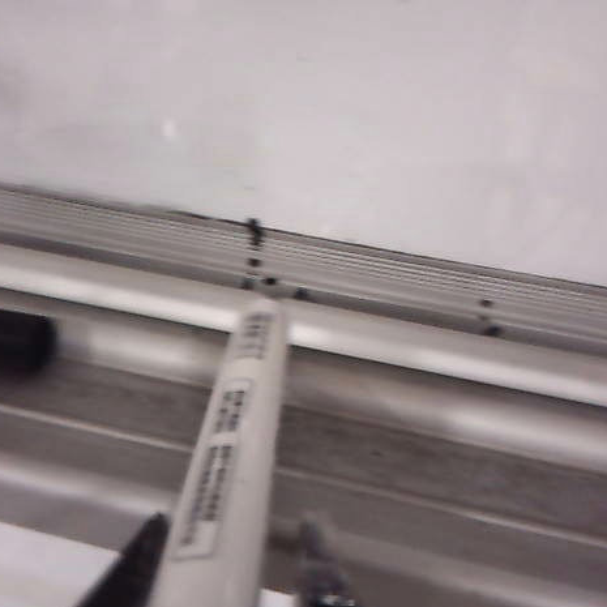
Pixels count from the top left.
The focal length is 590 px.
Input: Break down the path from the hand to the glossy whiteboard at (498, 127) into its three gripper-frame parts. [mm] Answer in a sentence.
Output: From the current fingertip position, the glossy whiteboard at (498, 127) is reached by moving 57 millimetres right, 44 millimetres up and 77 millimetres forward.
